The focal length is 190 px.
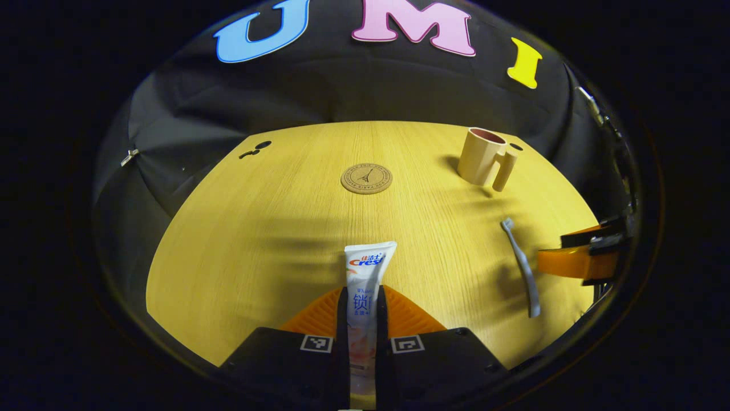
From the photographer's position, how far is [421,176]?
32.4 centimetres

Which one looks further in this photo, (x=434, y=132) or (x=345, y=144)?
(x=434, y=132)

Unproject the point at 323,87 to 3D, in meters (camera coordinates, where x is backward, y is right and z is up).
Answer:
(-0.409, -0.120, 0.401)

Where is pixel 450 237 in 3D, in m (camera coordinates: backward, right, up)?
(-0.225, 0.115, -0.043)

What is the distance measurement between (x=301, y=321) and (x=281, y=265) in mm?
133

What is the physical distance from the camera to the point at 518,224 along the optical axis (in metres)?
0.23

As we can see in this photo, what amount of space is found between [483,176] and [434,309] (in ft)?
0.88

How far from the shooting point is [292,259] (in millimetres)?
207

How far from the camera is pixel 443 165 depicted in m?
0.35

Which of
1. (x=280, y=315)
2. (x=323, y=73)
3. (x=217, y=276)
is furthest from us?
(x=323, y=73)

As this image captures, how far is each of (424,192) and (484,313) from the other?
229 millimetres

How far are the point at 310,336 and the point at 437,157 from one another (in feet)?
1.36

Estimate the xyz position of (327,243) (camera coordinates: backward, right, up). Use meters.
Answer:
(-0.225, -0.048, -0.049)

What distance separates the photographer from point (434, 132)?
0.49 metres

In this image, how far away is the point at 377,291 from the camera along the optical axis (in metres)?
0.13

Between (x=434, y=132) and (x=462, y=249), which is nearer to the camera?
(x=462, y=249)

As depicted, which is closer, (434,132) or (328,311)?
(328,311)

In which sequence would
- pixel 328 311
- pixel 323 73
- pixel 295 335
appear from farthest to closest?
pixel 323 73
pixel 328 311
pixel 295 335

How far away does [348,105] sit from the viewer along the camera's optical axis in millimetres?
482

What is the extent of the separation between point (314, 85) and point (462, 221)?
53.9cm

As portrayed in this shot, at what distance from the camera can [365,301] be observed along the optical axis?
0.400 feet

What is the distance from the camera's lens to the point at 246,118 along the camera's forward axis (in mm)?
447

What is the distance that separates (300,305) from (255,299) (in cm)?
6.1
